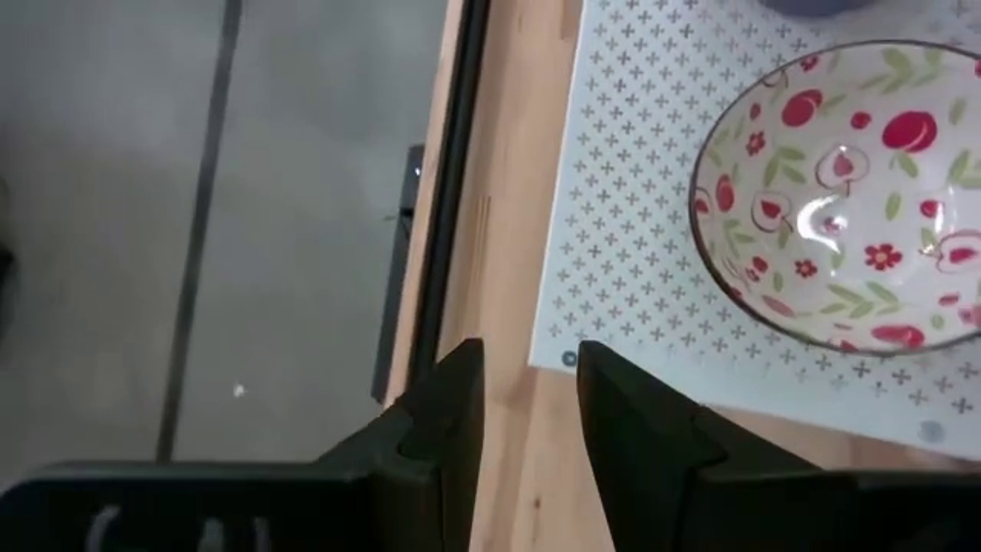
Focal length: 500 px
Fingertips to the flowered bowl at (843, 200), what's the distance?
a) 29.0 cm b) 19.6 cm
b
